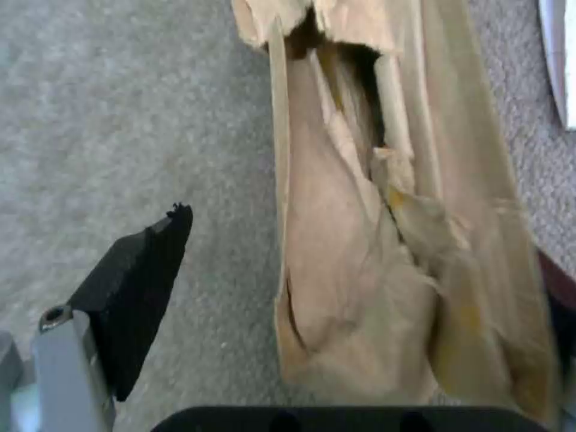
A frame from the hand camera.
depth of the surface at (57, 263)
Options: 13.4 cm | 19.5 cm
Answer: 13.4 cm
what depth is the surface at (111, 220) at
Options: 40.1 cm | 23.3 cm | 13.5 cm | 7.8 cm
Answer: 13.5 cm
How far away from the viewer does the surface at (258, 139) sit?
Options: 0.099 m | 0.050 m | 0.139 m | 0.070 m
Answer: 0.139 m
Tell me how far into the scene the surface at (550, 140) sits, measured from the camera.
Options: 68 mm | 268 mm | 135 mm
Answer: 135 mm
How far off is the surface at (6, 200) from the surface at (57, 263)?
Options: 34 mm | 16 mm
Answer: 34 mm
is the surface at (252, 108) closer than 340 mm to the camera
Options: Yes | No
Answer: Yes
